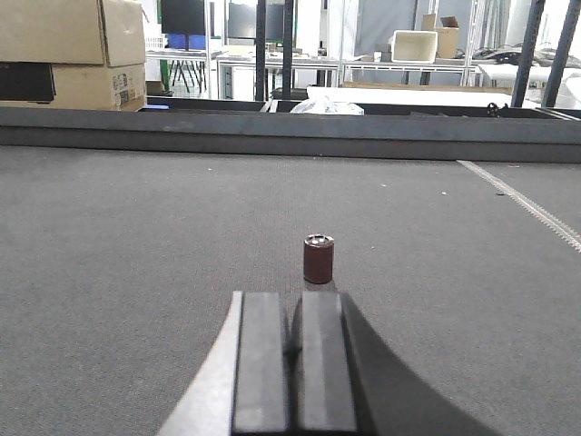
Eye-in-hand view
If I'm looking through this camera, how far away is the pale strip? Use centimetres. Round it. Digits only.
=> 67
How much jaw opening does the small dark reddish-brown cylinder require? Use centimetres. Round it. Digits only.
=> 3
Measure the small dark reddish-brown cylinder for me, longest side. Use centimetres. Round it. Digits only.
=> 5
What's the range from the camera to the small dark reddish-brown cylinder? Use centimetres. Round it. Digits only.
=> 47
